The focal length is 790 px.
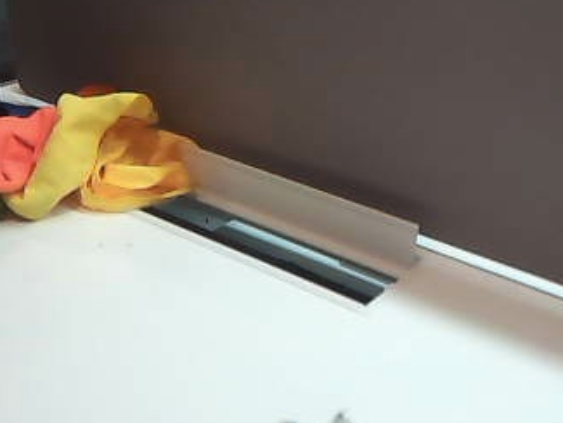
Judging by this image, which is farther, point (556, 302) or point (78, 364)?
point (556, 302)

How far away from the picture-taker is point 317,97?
93.0 cm

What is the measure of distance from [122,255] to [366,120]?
31.4 centimetres

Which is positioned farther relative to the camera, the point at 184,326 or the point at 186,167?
the point at 186,167

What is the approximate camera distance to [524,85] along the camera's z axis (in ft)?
2.463

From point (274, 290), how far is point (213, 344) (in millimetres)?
104

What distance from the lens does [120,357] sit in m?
0.769

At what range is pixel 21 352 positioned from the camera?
0.781 metres

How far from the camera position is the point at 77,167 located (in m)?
1.012

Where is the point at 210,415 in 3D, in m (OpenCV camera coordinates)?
(-0.057, 0.169, 0.698)

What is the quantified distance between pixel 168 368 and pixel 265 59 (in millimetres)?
390

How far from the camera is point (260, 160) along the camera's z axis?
1035mm

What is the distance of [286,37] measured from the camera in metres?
0.921

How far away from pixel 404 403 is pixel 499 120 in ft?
0.966

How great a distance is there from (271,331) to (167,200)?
316 millimetres

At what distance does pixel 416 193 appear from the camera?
894 mm

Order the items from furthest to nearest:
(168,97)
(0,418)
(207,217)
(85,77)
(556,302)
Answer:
1. (85,77)
2. (168,97)
3. (207,217)
4. (556,302)
5. (0,418)

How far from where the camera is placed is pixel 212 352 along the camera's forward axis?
77.3cm

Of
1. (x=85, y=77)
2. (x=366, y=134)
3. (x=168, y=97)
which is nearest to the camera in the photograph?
(x=366, y=134)

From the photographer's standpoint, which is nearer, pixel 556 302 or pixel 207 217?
pixel 556 302

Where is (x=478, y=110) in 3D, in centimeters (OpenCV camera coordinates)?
(20.4, -10.4, 79.4)

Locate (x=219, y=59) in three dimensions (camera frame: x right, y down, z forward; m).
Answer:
(-0.080, -0.192, 1.007)

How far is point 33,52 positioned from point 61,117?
0.303 m
